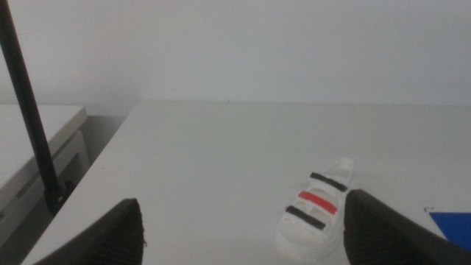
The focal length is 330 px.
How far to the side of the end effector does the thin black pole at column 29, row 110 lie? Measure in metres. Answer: left 0.270
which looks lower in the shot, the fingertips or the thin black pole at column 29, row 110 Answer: the fingertips
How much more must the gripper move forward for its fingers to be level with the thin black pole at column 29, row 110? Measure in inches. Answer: 12.5
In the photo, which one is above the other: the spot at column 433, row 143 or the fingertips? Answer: the spot at column 433, row 143
